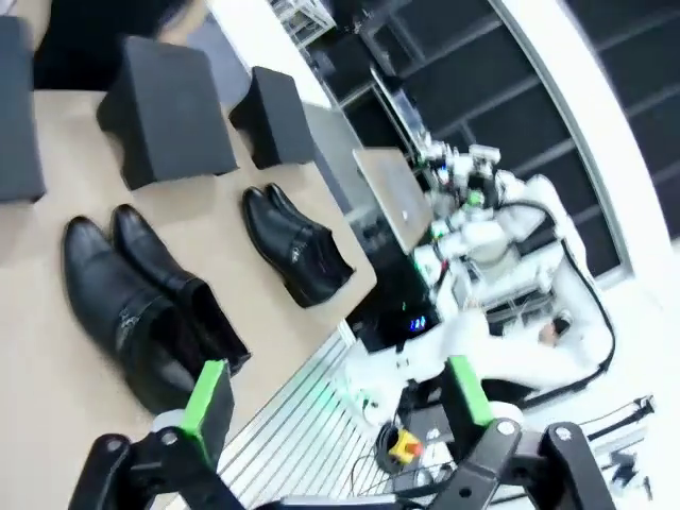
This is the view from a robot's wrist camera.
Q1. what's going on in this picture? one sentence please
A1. a gripper with green-lined fingers is near a light wooden table holding black dress shoes and dark boxes, with white robot arms blurred in the background.

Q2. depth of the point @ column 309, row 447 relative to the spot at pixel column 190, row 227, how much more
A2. 0.6 feet more distance.

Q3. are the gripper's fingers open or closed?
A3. open, with nothing between them

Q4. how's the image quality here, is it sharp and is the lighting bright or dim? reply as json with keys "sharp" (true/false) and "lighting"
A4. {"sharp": false, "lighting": "bright"}

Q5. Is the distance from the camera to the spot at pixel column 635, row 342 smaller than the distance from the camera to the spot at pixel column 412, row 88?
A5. Yep.

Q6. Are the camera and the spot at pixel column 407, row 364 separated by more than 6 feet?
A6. Nope.

